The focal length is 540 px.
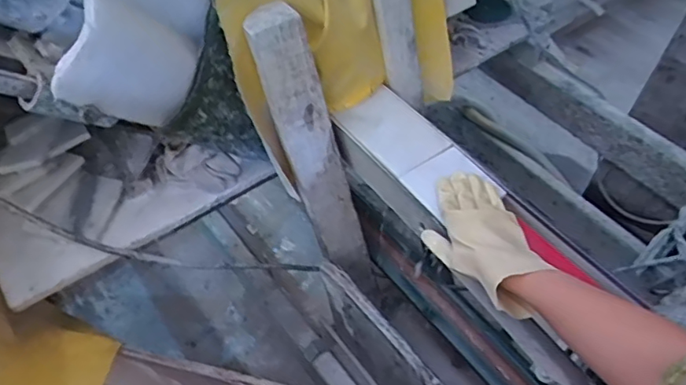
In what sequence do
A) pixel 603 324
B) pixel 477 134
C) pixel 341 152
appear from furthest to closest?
pixel 477 134 → pixel 341 152 → pixel 603 324

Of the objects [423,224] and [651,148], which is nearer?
[423,224]

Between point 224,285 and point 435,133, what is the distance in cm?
93.5

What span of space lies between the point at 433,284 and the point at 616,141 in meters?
0.62

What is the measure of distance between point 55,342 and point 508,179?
124.7cm

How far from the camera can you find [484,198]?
66.5 centimetres

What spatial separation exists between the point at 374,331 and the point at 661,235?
0.66m

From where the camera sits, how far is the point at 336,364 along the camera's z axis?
115.5cm

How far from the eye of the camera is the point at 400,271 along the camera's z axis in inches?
37.48

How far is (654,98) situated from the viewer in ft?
4.34

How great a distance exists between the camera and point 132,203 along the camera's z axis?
30.05 inches

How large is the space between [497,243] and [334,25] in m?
0.36

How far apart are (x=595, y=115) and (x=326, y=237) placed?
747mm

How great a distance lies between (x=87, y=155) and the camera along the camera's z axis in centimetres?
81.0

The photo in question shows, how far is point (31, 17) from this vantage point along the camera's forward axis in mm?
524

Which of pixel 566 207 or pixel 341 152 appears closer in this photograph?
pixel 341 152

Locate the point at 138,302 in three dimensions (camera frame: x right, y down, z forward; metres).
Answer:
(-0.548, 0.295, 1.465)

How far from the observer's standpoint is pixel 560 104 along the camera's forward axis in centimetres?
132.0

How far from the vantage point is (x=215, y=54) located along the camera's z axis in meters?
0.64

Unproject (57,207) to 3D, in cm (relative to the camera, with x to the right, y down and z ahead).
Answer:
(-38.1, 2.0, 72.7)

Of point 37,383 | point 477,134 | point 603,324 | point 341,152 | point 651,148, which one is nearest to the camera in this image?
point 603,324

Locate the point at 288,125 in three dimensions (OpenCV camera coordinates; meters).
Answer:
(-0.071, -0.087, 0.697)

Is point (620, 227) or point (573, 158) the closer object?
point (620, 227)
